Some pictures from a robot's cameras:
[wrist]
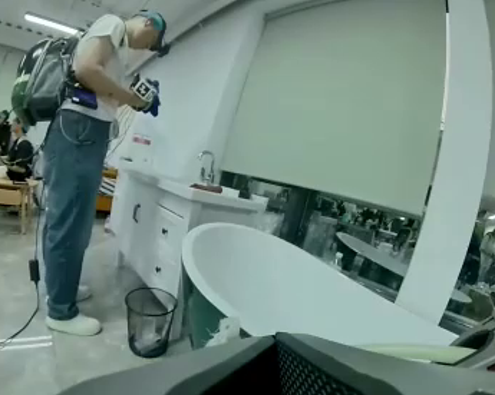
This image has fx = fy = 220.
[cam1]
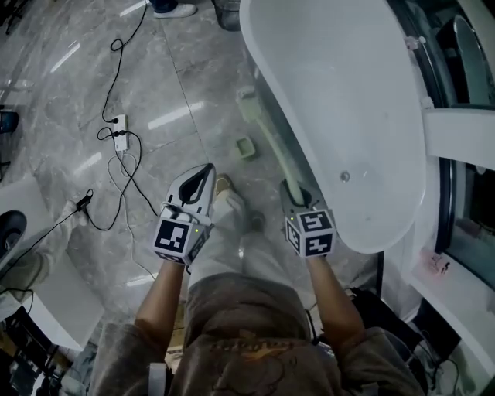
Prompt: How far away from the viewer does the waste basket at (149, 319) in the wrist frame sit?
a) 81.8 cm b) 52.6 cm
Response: a

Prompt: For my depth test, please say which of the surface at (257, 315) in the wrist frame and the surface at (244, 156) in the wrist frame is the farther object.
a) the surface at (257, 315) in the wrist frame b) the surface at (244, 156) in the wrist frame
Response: b

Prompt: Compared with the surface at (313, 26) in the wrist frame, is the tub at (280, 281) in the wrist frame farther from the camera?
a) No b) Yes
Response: a

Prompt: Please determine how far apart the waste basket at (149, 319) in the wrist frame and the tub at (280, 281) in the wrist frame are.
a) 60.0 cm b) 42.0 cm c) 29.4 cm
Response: a

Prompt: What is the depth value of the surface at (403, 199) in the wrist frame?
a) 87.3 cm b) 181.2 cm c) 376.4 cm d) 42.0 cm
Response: a

